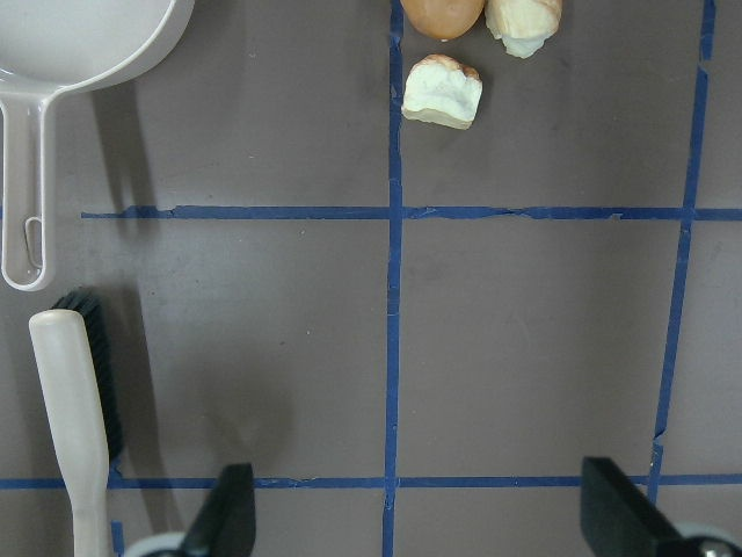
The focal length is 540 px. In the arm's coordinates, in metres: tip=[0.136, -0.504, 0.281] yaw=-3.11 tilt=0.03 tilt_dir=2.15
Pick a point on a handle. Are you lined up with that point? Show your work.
Handle: at (27, 113)
Spot straight below the gripper: (382, 299)
Offset right in the image ≈ -0.234 m
Offset up in the image ≈ 0.143 m
Image right, in the arm's axes = (cos(yaw), sin(yaw)) = (cos(-3.11), sin(-3.11)) = (-1.000, -0.032)
Image up, in the arm's axes = (-sin(yaw), cos(yaw)) = (0.032, -1.000)
Move = offset right × image right + offset up × image up = -0.234 × (-1.000, -0.032) + 0.143 × (0.032, -1.000) = (0.239, -0.136) m
Target = tip + move = (0.136, -0.504) + (0.239, -0.136) = (0.375, -0.640) m
Distance to move = √(0.239² + (-0.136)²) = 0.275 m
Lined up (within 0.02 m)? 0.275 ≥ 0.02, so no
